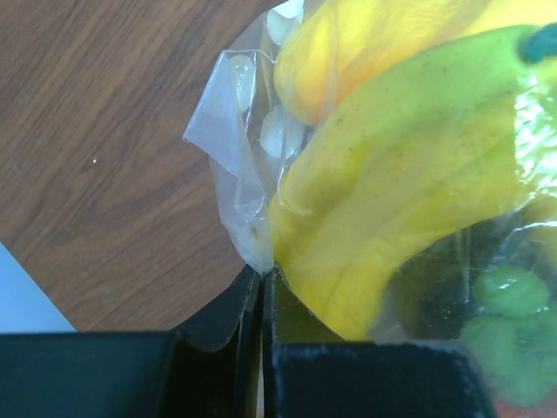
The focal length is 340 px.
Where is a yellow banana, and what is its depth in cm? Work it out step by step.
Location: (414, 161)
Edges: (358, 89), (469, 225)
Apparent size = sqrt((469 - 358)**2 + (225 - 89)**2) = 176 px
Real size ~ 9.4 cm
Depth = focal length * real size / apparent size = 340 * 9.4 / 176 = 18.2 cm
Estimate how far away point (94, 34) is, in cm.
18.8
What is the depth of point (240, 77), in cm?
18.9
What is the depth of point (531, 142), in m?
0.168
